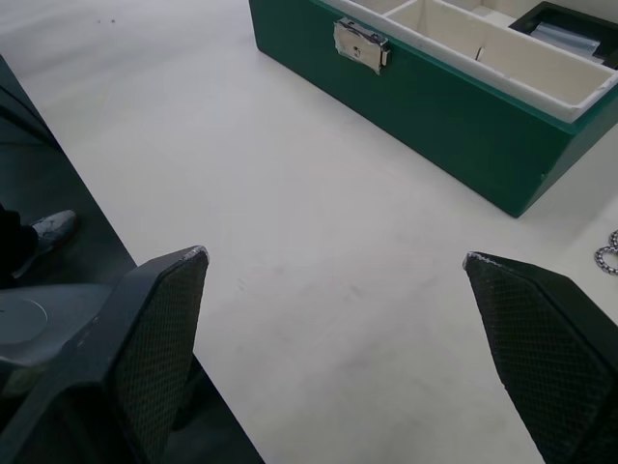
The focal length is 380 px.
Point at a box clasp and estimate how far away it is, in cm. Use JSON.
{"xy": [362, 43], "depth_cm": 20.3}
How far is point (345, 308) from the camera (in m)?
0.171
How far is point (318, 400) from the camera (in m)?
0.150
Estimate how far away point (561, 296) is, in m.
0.071
